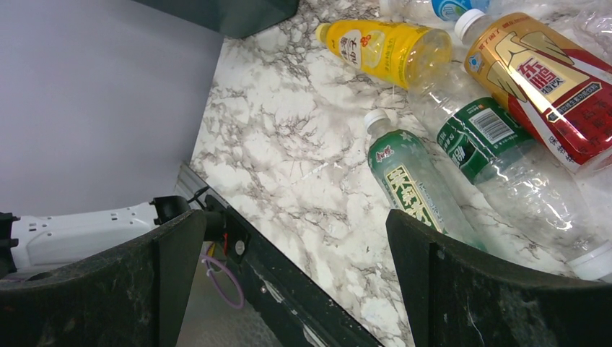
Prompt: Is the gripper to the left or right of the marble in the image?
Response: Right.

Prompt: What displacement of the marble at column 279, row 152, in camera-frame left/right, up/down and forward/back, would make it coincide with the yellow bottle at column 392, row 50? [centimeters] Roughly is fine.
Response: Right by 14 centimeters / up by 9 centimeters / back by 23 centimeters.

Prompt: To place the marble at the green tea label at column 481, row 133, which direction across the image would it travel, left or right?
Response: Right.

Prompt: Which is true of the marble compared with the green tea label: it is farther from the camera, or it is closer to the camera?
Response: Farther.

